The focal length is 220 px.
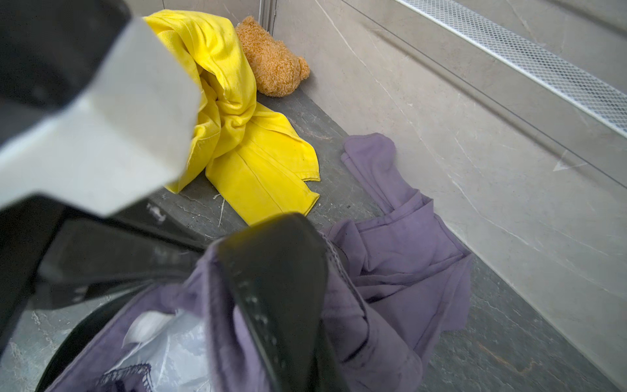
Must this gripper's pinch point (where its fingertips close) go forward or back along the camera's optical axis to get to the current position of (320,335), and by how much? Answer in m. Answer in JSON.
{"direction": "back", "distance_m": 0.017}

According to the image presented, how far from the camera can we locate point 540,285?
42.4 centimetres

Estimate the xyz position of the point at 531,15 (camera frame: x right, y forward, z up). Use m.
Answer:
(0.324, 0.310, 0.238)

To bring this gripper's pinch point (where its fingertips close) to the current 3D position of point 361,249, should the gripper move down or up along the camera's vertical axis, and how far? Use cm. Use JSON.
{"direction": "down", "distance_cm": 3.7}

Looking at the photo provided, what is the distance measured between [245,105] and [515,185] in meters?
0.524

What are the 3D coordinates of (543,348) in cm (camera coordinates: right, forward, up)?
(43.3, 39.2, -25.3)

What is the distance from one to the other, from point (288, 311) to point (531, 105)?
483mm

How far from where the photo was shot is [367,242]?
0.417m

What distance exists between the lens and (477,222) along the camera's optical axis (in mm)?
460

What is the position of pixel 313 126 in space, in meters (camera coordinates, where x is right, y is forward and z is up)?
(0.029, 0.579, 0.172)

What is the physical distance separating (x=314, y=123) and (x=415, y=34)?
0.273m

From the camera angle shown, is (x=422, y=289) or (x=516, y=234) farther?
(x=516, y=234)

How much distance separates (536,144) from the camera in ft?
1.159

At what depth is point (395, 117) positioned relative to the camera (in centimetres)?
50.1

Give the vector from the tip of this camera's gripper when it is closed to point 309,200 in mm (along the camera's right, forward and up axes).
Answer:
(13, 345, 44)

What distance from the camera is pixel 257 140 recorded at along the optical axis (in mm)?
496

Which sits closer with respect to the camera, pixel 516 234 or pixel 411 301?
pixel 411 301

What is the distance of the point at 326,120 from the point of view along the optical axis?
61.0cm

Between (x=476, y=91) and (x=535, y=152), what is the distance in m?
0.130

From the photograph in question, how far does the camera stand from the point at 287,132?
20.23 inches

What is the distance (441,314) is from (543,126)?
0.315 m

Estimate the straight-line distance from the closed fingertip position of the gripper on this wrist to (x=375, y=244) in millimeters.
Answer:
354

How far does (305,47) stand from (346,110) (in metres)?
0.201

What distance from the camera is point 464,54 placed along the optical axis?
0.374 m

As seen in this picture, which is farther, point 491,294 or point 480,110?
point 491,294
